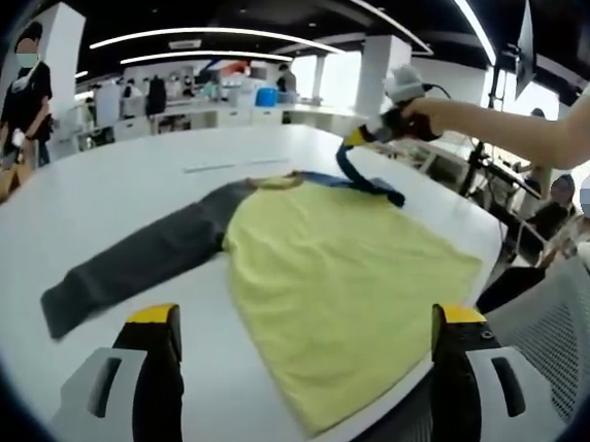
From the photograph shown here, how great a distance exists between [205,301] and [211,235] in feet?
0.374

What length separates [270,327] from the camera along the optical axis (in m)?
0.193

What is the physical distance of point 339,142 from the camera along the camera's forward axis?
92.2cm

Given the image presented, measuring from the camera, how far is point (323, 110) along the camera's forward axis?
3023 millimetres

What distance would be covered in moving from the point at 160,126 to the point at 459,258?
16.664ft

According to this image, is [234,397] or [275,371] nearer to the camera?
[234,397]

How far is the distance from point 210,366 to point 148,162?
62.7 cm

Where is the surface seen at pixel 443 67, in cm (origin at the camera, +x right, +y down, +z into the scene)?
(323.9, -339.5, 309.9)

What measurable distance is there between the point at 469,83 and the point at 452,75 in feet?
1.501

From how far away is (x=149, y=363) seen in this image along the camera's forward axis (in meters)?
0.054

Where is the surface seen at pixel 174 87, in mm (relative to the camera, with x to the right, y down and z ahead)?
(-3168, -3428, 4269)

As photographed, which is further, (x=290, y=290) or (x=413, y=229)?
(x=413, y=229)

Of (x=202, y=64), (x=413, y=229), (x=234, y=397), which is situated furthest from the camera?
(x=202, y=64)

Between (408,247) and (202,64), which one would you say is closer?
(408,247)

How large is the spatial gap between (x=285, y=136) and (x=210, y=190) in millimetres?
587

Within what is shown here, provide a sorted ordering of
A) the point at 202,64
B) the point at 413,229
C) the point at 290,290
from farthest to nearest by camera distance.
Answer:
the point at 202,64 > the point at 413,229 > the point at 290,290

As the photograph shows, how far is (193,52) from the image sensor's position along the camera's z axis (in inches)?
163.10

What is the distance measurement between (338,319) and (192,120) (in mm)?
4880

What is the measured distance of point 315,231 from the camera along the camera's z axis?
33.1cm

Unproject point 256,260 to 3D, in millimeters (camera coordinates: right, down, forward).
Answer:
(-47, 48, 263)

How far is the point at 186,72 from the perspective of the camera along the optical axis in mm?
4419

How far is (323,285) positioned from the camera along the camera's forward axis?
9.57 inches

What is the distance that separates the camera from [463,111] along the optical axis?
0.239 metres
